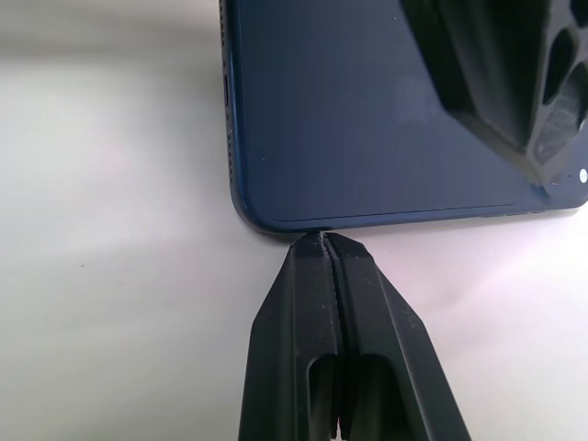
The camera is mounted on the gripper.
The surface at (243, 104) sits 3.8 in from the camera.
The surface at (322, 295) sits 2.6 in from the camera.
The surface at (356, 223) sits 4.1 in from the camera.
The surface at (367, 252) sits 3.2 in from the camera.
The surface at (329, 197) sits 4.0 in from the camera.
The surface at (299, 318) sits 2.4 in from the camera.
